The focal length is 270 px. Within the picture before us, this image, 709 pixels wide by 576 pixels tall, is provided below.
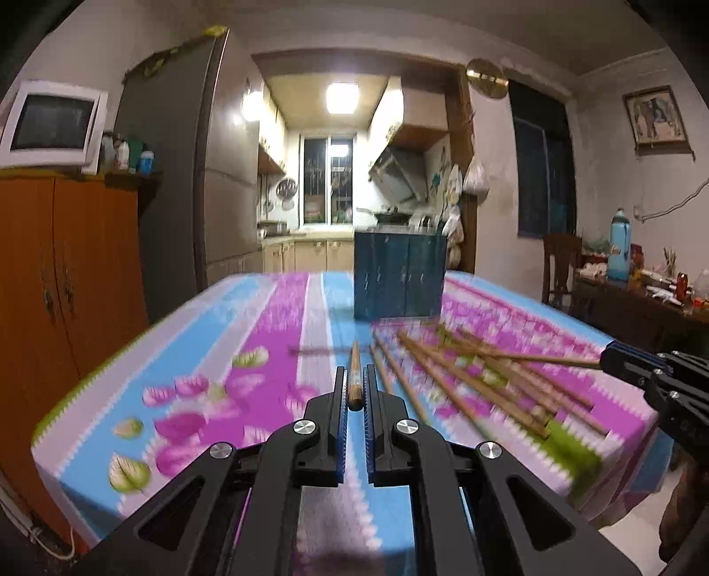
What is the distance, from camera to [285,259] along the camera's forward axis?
8.589 ft

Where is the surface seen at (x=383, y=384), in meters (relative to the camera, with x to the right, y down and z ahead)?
(0.029, 0.079, 0.253)

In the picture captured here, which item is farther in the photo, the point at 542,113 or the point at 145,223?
the point at 542,113

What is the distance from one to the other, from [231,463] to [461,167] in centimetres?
193.0

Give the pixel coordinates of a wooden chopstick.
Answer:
(355, 359)

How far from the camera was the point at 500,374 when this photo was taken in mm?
256

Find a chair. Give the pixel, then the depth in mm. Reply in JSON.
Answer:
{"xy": [561, 266], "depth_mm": 1637}

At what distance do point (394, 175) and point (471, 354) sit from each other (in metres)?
2.668

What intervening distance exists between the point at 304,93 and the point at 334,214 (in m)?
1.805

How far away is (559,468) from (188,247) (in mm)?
1084

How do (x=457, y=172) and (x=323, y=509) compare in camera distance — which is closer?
(x=323, y=509)

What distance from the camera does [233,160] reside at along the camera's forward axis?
986 millimetres

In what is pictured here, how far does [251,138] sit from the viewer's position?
1142 millimetres

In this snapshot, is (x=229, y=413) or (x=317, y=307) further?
(x=317, y=307)

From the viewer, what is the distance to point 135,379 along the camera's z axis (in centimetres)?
22.0

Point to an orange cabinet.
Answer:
(67, 275)

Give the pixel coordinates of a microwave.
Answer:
(53, 120)

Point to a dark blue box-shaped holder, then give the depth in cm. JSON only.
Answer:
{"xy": [399, 275], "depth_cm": 39.7}

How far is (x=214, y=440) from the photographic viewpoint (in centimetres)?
16.5

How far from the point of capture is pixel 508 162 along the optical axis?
1471 millimetres

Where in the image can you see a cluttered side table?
(643, 301)

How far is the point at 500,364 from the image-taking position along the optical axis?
0.275 metres

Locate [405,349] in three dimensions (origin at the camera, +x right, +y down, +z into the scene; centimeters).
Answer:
(6.3, 5.8, 32.3)
